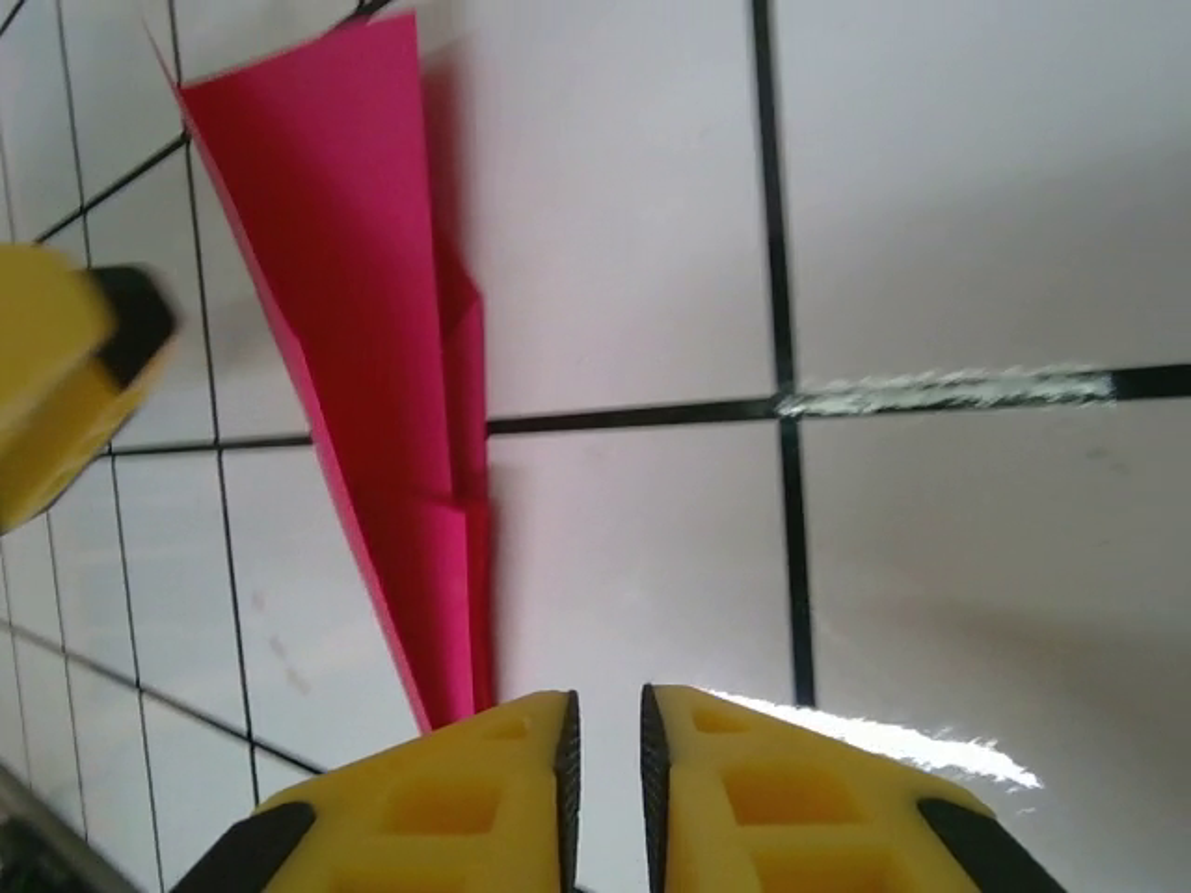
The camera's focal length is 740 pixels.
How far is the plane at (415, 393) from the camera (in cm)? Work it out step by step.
Real span: about 13.1 cm
Opposite edges: (292, 46), (492, 607)
Apparent span = sqrt((492 - 292)^2 + (607 - 46)^2) = 596 px
Distance = focal length * real span / apparent span = 740 * 13.1 / 596 = 16.3 cm
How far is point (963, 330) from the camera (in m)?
0.099
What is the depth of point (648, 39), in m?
0.125
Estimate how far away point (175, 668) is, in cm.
28.3
